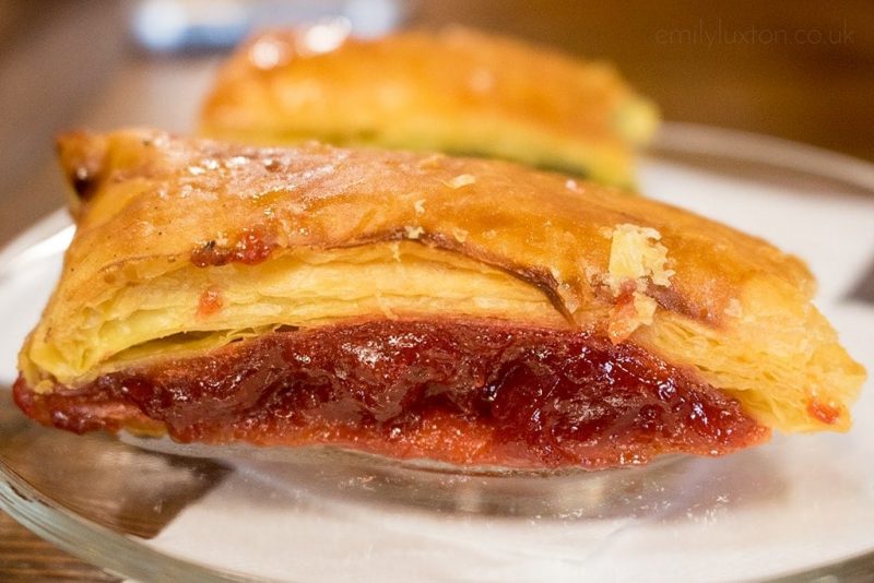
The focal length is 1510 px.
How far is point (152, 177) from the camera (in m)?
0.209
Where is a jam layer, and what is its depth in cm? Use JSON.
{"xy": [420, 396], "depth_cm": 20.4}
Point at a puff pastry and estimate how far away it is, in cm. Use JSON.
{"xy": [415, 313], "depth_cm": 19.8}
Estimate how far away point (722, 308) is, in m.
0.194
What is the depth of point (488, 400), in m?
0.204
